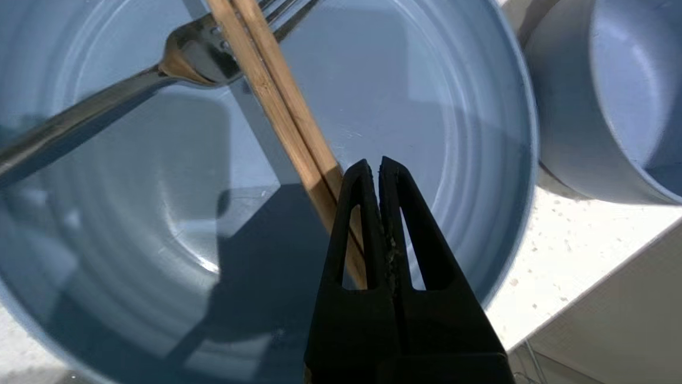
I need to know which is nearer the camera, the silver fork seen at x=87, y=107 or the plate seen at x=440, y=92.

the silver fork

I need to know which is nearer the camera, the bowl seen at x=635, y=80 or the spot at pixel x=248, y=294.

the spot at pixel x=248, y=294

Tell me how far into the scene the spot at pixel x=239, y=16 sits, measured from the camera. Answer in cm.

13.4 centimetres

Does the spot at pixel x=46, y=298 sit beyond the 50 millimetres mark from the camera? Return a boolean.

true

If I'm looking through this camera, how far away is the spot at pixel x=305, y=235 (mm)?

159 millimetres

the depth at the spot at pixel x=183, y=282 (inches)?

5.8 inches

